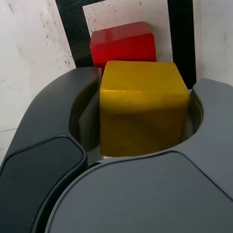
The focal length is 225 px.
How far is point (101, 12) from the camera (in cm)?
16.7
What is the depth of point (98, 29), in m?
0.17
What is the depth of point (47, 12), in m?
0.17
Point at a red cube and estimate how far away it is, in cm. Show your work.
Pixel: (124, 43)
Edge pixels: (90, 51), (154, 40)
Span in pixels = sqrt((154 - 90)^2 + (51 - 40)^2) = 65 px
Real span ≈ 4.1 cm
Depth = focal length * real span / span in pixels = 225 * 4.1 / 65 = 14.2 cm
